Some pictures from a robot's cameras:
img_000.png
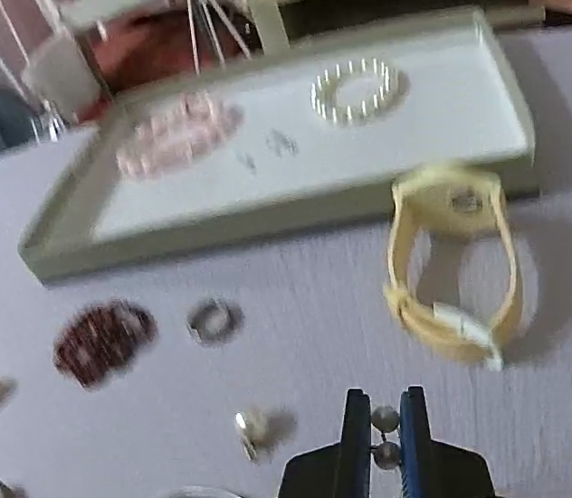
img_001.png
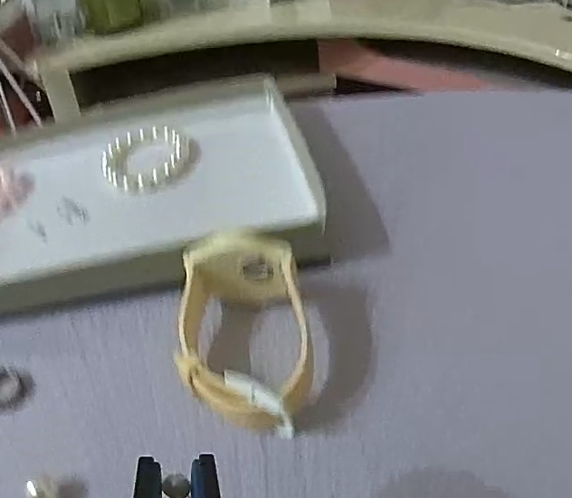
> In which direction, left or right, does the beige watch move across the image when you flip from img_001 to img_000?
right
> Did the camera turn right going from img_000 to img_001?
yes
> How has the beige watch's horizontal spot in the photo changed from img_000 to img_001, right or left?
left
